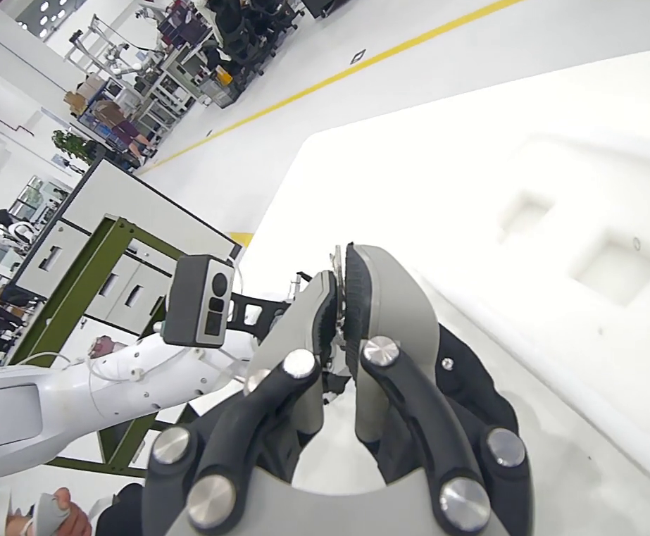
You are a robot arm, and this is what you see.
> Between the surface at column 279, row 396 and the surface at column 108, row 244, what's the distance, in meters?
approximately 0.98 m
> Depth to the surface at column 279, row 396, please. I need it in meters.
approximately 0.08 m
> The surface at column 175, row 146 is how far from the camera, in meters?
approximately 5.39 m
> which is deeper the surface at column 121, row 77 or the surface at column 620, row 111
the surface at column 121, row 77
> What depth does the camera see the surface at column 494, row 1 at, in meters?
approximately 1.65 m
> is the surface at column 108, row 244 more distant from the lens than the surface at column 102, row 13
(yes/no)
no
